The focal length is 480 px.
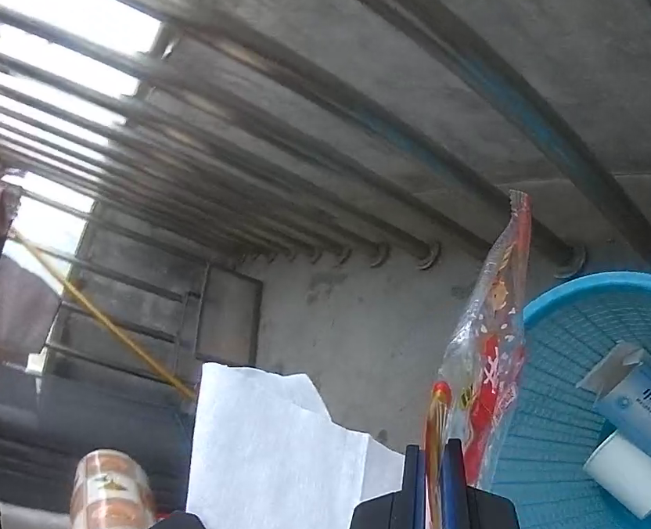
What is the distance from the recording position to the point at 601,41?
35.6cm

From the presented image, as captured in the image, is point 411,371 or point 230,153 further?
point 230,153

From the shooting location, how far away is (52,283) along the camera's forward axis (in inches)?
52.26

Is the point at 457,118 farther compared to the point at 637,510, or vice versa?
the point at 457,118

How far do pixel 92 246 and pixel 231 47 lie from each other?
1452 millimetres

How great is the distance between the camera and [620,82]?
0.388 metres

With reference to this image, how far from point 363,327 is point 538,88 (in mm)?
585

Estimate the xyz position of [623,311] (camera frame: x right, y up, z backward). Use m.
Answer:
(0.226, -0.031, -0.316)

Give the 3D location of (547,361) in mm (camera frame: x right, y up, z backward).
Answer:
(190, -81, -376)

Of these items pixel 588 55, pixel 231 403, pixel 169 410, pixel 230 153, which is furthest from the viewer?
pixel 169 410

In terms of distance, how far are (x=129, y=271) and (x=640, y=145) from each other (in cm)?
161.9

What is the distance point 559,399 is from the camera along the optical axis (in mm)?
394

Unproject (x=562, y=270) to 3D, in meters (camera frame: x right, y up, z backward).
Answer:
(0.307, -0.001, -0.574)

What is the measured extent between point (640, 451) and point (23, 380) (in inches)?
54.42

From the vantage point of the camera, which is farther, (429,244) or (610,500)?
(429,244)

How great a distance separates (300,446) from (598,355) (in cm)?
32.1

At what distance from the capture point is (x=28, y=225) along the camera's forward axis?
142.7 cm

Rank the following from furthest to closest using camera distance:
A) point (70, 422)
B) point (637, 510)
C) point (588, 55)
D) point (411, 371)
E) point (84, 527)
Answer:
1. point (70, 422)
2. point (411, 371)
3. point (84, 527)
4. point (588, 55)
5. point (637, 510)

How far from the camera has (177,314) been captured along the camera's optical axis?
1.729m

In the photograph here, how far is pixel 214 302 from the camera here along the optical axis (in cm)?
135.7

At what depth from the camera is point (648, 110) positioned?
0.401 m

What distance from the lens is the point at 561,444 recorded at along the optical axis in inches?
15.50

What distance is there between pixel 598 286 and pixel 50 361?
168.9 cm
